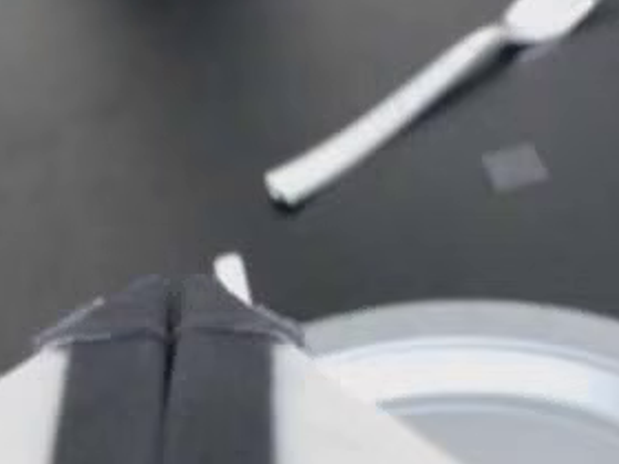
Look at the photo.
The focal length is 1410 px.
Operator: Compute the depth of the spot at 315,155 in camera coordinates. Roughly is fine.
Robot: 0.55 m.
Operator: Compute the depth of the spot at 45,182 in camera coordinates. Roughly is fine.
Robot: 0.57 m.
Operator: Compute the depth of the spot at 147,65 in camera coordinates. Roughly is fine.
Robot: 0.61 m.
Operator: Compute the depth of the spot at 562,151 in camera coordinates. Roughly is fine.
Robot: 0.53 m.
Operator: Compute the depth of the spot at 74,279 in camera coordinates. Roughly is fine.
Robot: 0.53 m.
